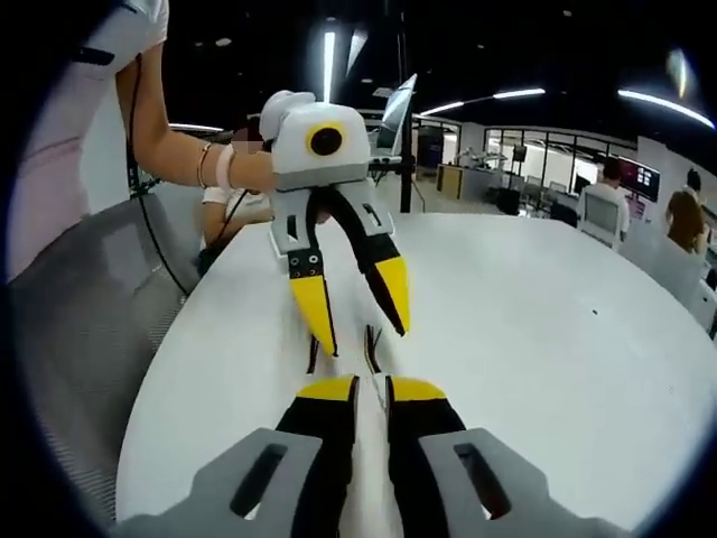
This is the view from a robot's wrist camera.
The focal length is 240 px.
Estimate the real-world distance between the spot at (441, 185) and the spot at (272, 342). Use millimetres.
5211
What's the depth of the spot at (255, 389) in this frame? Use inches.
6.3
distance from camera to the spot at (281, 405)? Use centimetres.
15.2
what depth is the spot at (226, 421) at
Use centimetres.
12.9
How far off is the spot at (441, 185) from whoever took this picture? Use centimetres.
472.3
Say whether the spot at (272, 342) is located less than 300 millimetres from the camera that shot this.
Yep
